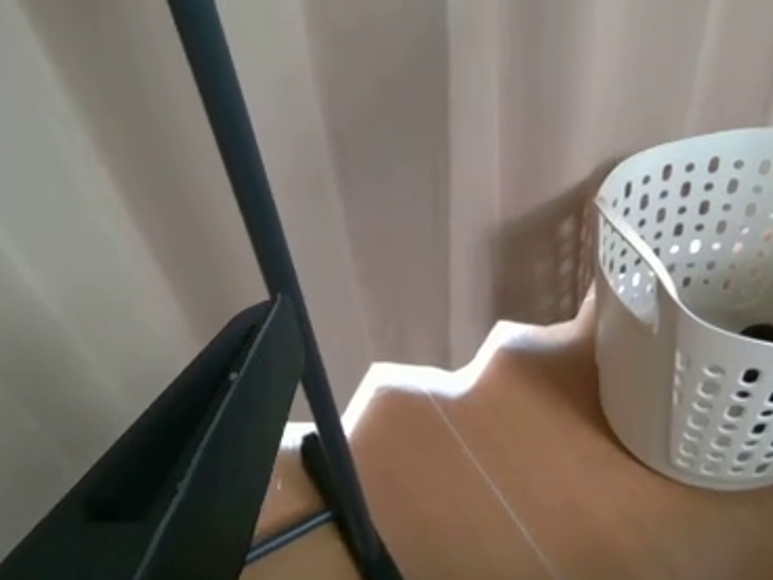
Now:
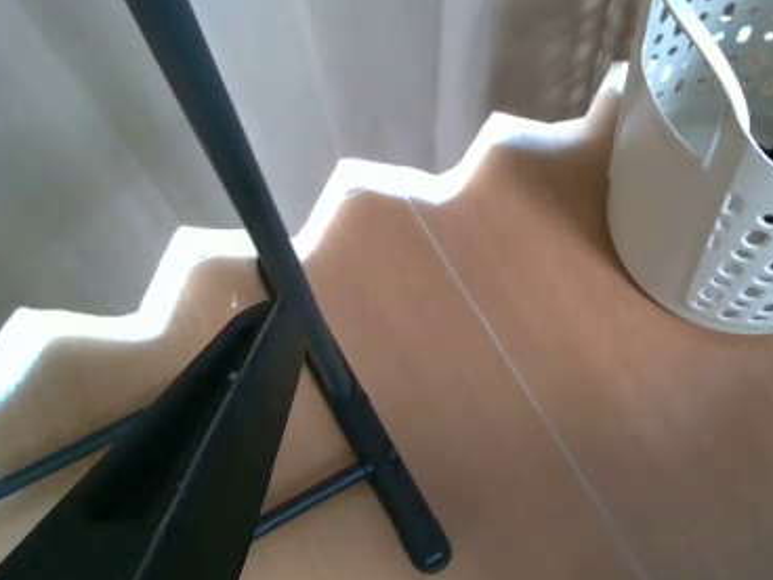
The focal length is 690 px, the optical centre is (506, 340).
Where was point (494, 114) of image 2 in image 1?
[499, 322]
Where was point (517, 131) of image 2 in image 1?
[519, 334]
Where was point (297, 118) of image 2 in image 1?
[339, 328]
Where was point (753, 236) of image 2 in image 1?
[705, 386]
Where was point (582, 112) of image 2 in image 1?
[572, 315]
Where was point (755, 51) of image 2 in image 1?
[707, 258]
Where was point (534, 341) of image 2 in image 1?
[542, 507]
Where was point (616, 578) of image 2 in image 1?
out of view
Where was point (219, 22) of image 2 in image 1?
hidden
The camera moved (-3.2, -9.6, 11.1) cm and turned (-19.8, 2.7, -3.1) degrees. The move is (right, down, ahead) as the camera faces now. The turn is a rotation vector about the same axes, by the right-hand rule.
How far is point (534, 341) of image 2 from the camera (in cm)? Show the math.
Match in image 1: (542, 507)
Lens distortion: small
Without the rotation = (542, 507) rotated by (19.8, -2.7, 3.1) degrees = (506, 266)
Shift in y = 266 - 341 = -75 px
Pixels from centre = 266 - 340 = -74 px
Depth = (focal length * move down - pixels from centre * move ahead) / shift = (690 * (-9.6) - (-74) * 11.1) / (-75) = (-6624 - (-821.4)) / (-75) = -5802.6 / (-75) = 77.4 cm
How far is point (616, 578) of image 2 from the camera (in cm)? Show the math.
Match in image 1: out of view, so can't triangulate
Estimated depth ≈ 69.1 cm
